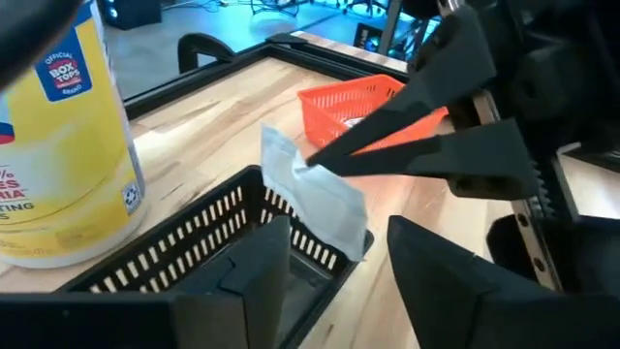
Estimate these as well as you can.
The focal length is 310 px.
Between the yellow-labelled tub seen at (53, 145) and the pale packet seen at (315, 198), the object the gripper's fingertips would have to travel farther to reach is the yellow-labelled tub.
The horizontal direction the yellow-labelled tub seen at (53, 145) must move in the image to reach the black tray seen at (184, 254) is right.
Vertical direction in the photo, the black tray seen at (184, 254) to the yellow-labelled tub seen at (53, 145): up.
the pale packet seen at (315, 198) is the destination; in depth from the camera, the black tray seen at (184, 254) goes closer
